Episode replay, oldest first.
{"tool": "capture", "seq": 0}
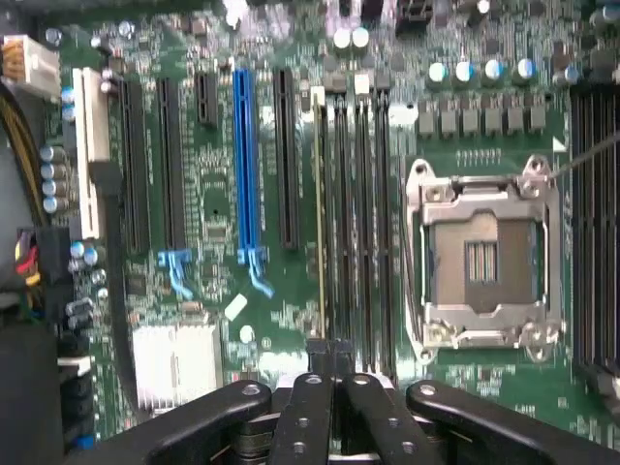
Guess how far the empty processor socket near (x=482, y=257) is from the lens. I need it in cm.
18.9 cm.
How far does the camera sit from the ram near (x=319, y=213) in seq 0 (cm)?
19.7 cm.
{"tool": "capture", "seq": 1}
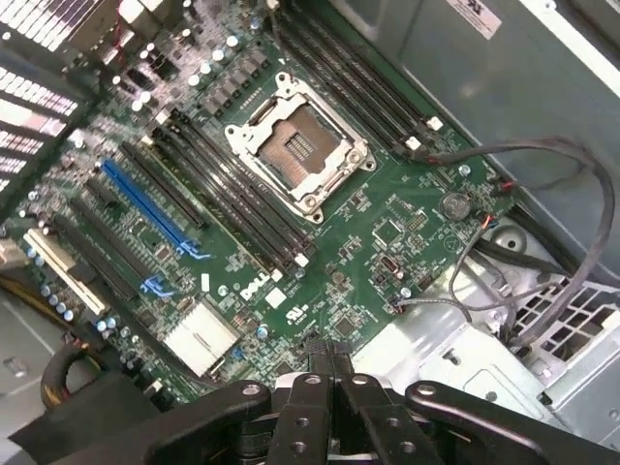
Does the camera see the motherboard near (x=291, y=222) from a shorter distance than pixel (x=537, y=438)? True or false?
False.
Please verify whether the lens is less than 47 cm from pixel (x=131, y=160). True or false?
True.
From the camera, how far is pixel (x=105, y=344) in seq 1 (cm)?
29.9 cm.
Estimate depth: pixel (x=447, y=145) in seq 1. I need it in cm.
28.6 cm.
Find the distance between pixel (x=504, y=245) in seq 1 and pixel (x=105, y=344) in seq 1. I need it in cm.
32.5 cm.
